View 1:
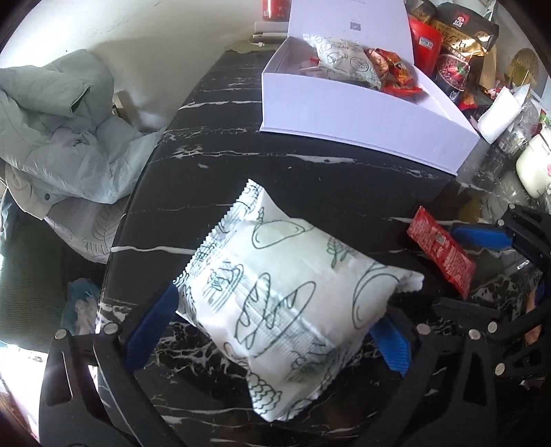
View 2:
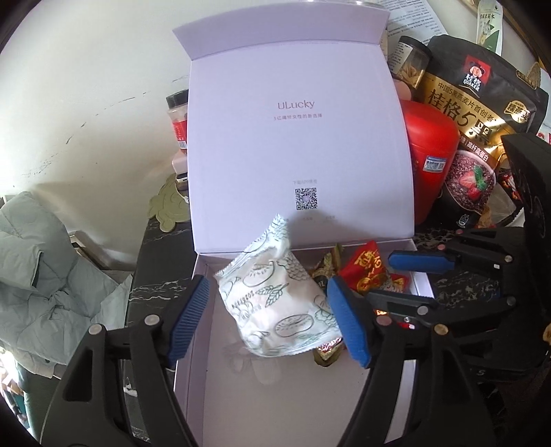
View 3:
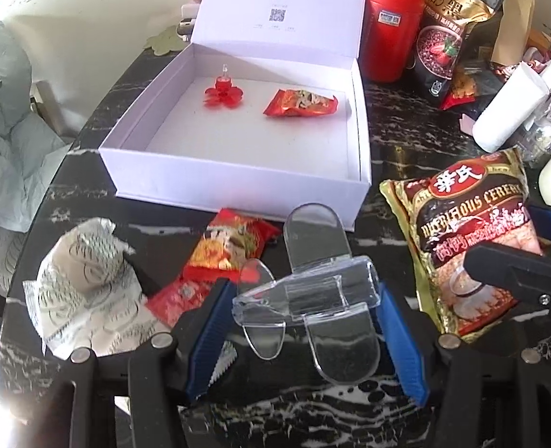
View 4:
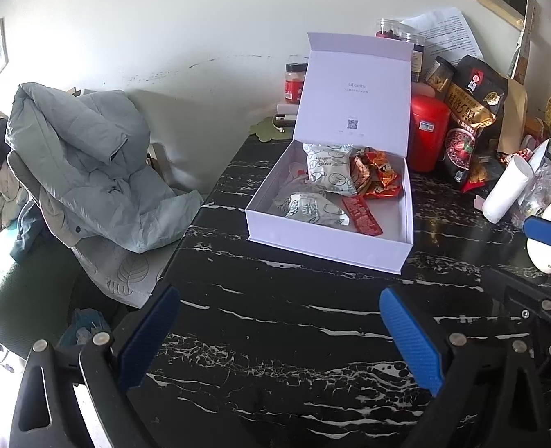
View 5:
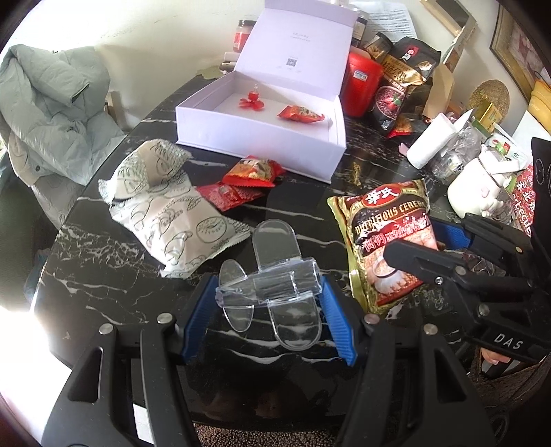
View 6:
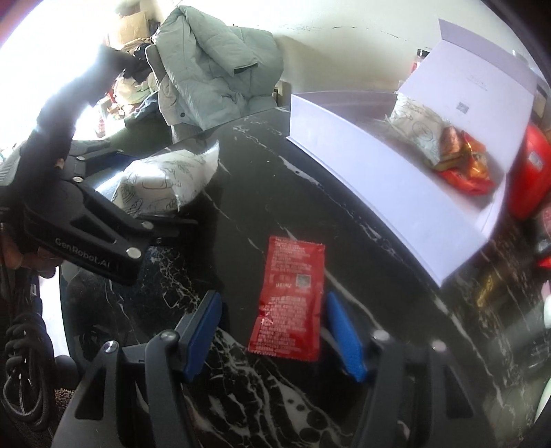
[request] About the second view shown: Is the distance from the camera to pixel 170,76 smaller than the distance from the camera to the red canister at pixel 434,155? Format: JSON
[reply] {"answer": false}
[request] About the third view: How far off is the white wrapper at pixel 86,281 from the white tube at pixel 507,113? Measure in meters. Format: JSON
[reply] {"answer_m": 0.471}
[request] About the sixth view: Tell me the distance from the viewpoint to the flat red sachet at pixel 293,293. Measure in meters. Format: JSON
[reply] {"answer_m": 0.123}
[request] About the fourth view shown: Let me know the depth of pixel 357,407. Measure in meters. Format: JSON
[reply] {"answer_m": 0.197}
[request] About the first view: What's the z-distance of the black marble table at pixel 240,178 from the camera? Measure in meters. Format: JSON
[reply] {"answer_m": 0.157}
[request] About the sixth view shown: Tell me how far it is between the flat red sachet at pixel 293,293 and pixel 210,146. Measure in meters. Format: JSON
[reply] {"answer_m": 0.201}
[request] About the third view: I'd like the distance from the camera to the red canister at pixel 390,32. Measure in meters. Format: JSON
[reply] {"answer_m": 0.320}
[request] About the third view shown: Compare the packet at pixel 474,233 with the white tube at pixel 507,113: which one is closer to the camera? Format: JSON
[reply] {"answer": "packet"}
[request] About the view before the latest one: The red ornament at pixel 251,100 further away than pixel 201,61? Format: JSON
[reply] {"answer": false}
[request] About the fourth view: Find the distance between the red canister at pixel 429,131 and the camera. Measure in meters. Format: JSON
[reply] {"answer_m": 0.402}
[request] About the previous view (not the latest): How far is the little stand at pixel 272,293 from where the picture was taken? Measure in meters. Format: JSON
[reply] {"answer_m": 0.108}
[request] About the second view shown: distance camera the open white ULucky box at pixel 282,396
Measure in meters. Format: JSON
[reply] {"answer_m": 0.148}
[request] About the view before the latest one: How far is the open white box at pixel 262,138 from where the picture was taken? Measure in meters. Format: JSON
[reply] {"answer_m": 0.242}
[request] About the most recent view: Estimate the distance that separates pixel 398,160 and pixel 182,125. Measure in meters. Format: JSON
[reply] {"answer_m": 0.737}
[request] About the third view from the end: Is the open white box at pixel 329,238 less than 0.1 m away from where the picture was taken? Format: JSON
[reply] {"answer": false}
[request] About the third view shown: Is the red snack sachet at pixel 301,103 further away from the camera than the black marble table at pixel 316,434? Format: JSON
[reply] {"answer": true}
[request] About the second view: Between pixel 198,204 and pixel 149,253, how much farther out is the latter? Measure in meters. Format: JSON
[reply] {"answer_m": 0.090}
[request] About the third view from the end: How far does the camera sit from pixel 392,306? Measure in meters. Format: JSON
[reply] {"answer_m": 0.096}
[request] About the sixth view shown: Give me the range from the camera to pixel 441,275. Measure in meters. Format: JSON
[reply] {"answer_m": 0.121}
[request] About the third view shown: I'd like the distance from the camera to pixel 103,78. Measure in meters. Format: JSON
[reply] {"answer_m": 0.605}
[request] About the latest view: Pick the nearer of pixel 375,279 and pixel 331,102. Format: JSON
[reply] {"answer": "pixel 375,279"}
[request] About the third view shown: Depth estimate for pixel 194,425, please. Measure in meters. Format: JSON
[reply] {"answer_m": 0.157}
